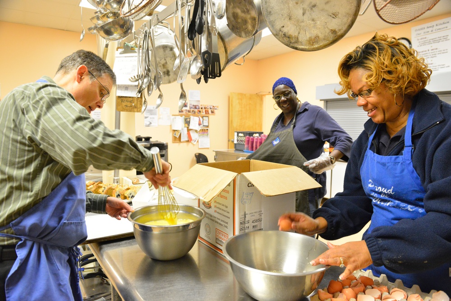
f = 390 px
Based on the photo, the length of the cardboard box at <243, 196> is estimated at 514 mm.
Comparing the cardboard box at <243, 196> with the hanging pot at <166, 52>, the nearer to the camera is the cardboard box.
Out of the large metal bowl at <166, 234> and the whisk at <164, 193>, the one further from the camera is the whisk.
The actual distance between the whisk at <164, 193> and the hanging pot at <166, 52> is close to 898 mm.
